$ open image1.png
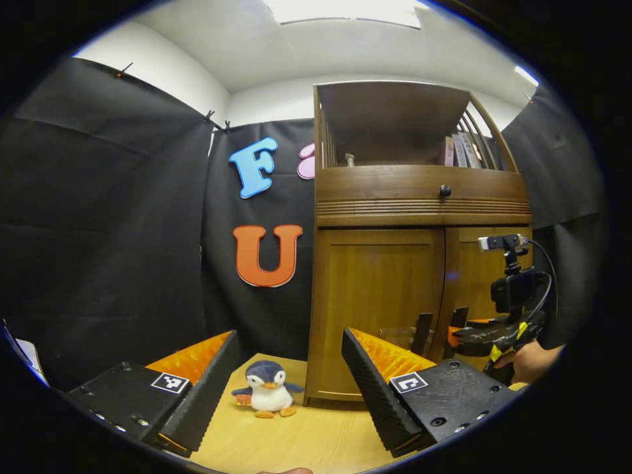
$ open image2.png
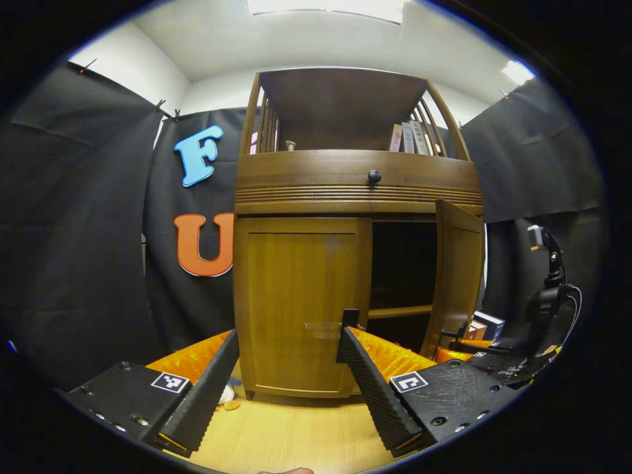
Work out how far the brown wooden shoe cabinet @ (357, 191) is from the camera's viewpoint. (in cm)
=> 37.2
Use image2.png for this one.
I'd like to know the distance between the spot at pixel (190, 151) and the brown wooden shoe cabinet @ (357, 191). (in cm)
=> 84.9
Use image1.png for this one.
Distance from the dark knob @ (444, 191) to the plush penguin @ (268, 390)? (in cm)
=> 60.8
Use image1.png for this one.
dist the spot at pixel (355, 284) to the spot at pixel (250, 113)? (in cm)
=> 183.6
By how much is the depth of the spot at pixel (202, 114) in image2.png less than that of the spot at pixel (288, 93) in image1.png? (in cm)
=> 66.4
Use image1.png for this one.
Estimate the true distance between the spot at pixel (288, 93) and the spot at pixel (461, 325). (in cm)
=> 210.1
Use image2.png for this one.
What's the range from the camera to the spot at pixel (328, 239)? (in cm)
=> 37.5
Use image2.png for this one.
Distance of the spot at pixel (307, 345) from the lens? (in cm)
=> 37.5
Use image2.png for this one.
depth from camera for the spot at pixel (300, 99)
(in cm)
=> 61.3
